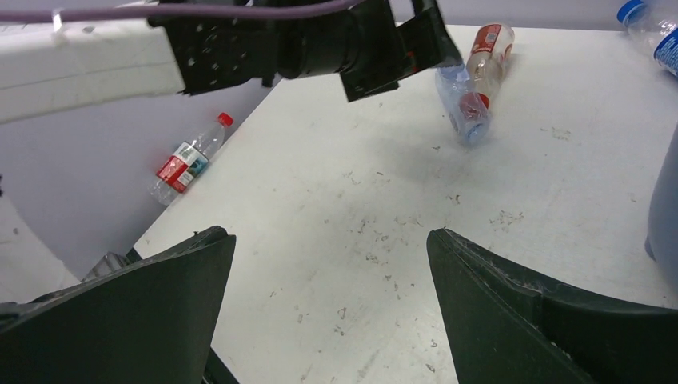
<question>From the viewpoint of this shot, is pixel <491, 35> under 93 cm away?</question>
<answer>yep</answer>
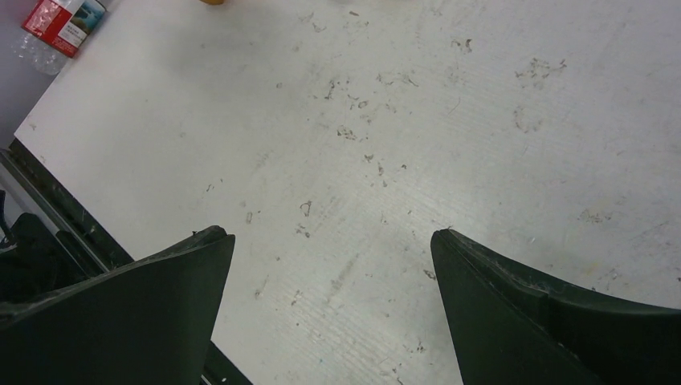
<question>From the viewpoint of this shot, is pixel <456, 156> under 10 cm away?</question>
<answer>nope</answer>
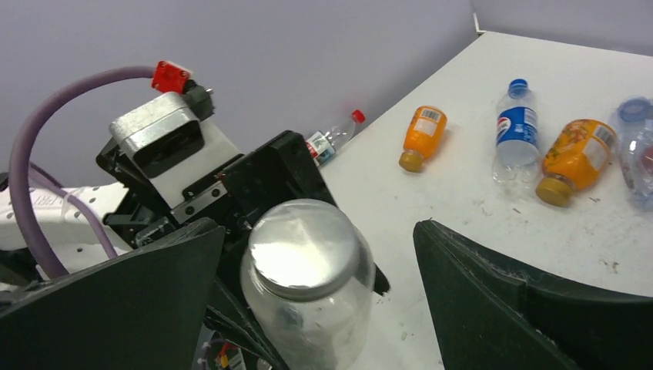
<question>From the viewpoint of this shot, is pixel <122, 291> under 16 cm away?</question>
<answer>yep</answer>
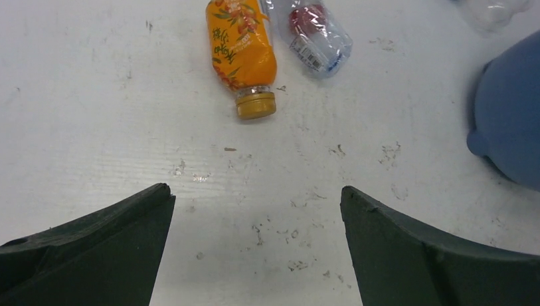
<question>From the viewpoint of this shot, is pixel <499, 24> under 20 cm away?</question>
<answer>nope</answer>
